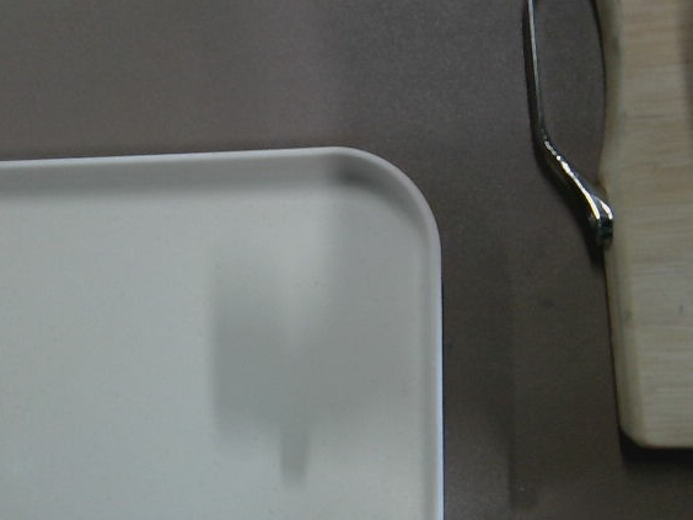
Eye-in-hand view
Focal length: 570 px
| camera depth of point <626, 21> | 16.2 cm. |
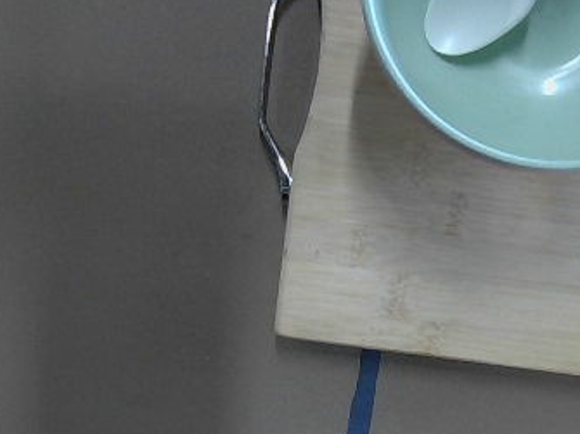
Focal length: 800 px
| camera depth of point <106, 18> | 36.2 cm. |
